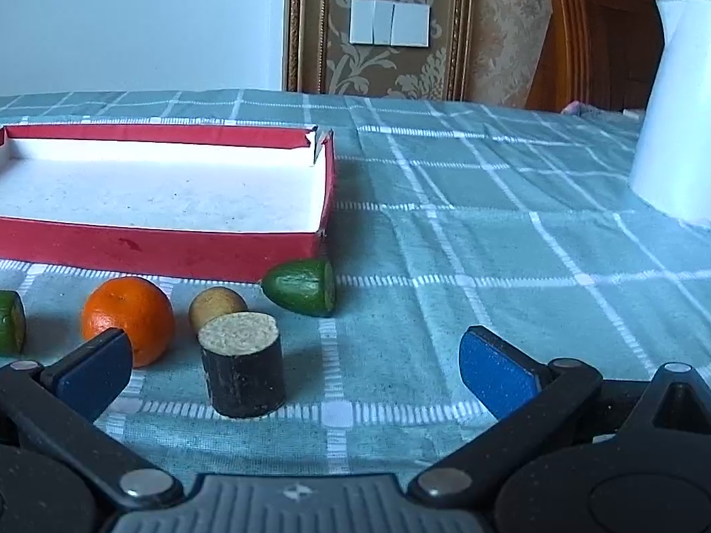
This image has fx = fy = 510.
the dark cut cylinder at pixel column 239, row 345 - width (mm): 32
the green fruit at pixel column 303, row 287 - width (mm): 27
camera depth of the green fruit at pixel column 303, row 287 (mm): 261
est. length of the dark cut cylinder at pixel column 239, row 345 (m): 0.045
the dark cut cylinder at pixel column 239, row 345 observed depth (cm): 19.6
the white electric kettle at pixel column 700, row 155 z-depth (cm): 38.1
